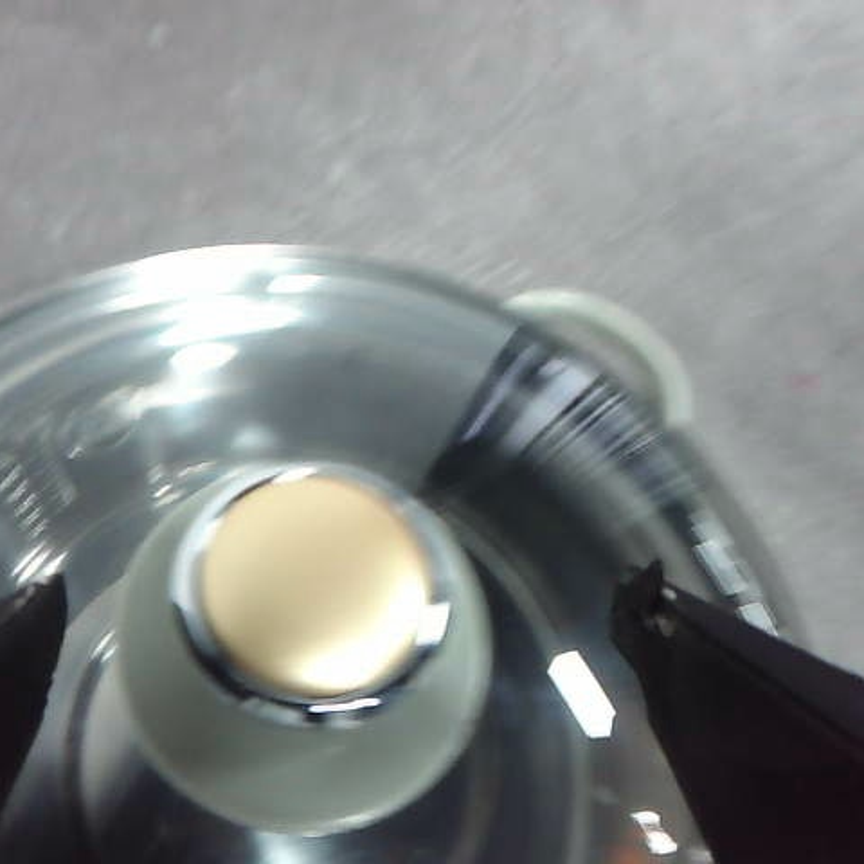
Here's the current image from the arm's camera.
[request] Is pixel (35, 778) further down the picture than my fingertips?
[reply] Yes.
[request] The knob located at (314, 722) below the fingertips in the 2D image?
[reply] Yes.
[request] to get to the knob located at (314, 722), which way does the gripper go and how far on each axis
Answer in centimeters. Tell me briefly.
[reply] Estimate: 0.5 cm left, 2.0 cm down and 0.5 cm back.
